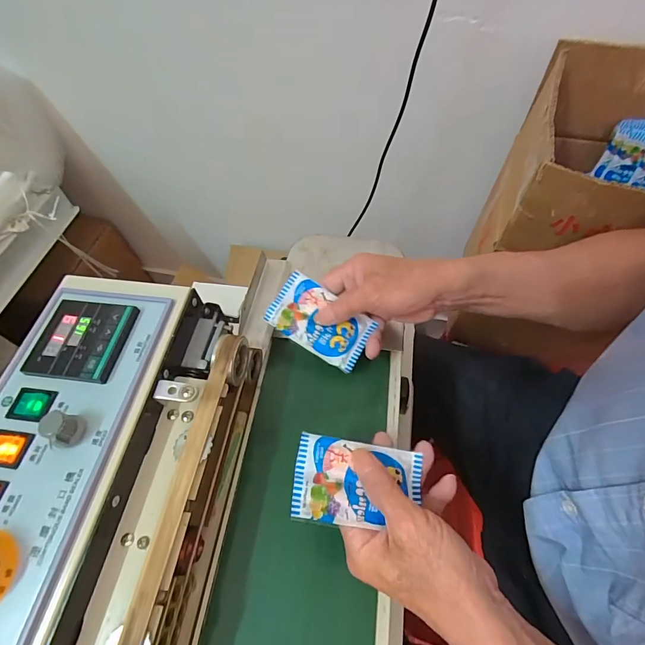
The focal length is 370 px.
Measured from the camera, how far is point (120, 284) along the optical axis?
1.166 feet

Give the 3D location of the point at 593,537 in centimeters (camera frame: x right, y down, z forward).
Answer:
(19.6, 15.6, 26.8)

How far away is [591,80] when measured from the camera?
0.531 m

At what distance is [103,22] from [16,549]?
0.675 m

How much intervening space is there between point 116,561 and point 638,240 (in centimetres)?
50.9

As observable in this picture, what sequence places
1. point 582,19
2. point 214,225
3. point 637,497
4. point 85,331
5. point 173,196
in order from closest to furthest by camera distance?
point 637,497
point 85,331
point 582,19
point 173,196
point 214,225

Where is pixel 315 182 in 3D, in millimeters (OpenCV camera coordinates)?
(-18, -343, 908)

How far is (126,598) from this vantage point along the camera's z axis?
0.811 ft

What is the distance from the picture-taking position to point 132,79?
2.182ft

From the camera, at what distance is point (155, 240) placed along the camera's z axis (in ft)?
4.541

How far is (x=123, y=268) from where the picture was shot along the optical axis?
1.437m

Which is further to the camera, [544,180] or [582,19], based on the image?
[582,19]

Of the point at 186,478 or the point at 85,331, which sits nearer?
the point at 186,478

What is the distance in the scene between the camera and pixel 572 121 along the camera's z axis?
576mm

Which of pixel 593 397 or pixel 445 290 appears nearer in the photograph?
pixel 593 397

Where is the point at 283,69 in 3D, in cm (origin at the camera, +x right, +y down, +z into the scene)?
(-6.0, -38.9, 56.9)

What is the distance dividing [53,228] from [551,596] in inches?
39.48

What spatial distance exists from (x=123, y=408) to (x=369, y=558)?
21.2 centimetres

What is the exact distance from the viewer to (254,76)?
58.0 centimetres

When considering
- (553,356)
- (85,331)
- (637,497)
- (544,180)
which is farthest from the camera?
(553,356)

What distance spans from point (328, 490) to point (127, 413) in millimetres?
166

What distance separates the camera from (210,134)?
74.5 centimetres

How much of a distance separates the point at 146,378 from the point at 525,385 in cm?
48.7
